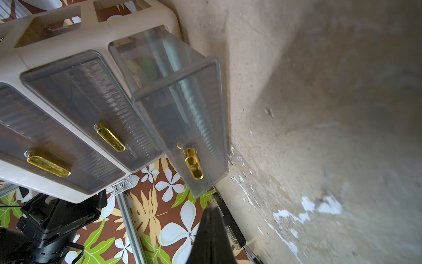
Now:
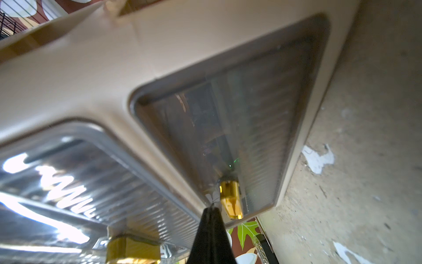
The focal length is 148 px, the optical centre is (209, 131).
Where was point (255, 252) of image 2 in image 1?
hidden
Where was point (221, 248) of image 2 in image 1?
on the gripper
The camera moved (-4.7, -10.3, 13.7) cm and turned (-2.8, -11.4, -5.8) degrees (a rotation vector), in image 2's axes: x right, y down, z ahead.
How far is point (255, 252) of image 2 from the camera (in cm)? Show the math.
Match in image 1: hidden, so can't triangulate
Estimated depth ≈ 59.3 cm
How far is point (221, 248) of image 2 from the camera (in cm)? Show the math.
Match in image 1: it moves with the camera, so can't triangulate
Estimated depth ≈ 6.3 cm
